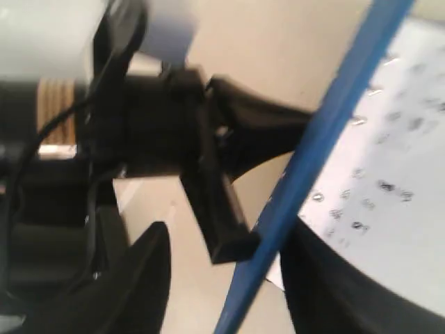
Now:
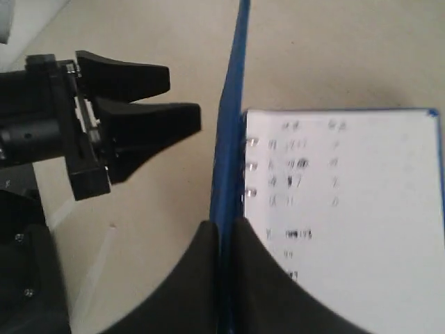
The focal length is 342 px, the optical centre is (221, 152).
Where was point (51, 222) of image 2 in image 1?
[120, 203]
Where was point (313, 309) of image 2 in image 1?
on the gripper
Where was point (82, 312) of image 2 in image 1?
hidden
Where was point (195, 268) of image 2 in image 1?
on the gripper
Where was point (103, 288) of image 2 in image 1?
hidden
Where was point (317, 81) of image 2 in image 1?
out of view
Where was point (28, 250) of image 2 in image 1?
[96, 233]
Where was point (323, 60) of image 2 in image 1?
out of view
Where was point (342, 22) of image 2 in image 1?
out of view
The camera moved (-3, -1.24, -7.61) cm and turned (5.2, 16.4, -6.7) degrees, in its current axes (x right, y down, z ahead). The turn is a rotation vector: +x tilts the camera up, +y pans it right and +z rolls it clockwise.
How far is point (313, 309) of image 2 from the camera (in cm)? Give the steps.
Same point in image 1: it moves with the camera, so can't triangulate
Depth ≈ 6.7 cm
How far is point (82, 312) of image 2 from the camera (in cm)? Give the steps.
Same point in image 1: hidden, so can't triangulate
Depth ≈ 36.5 cm
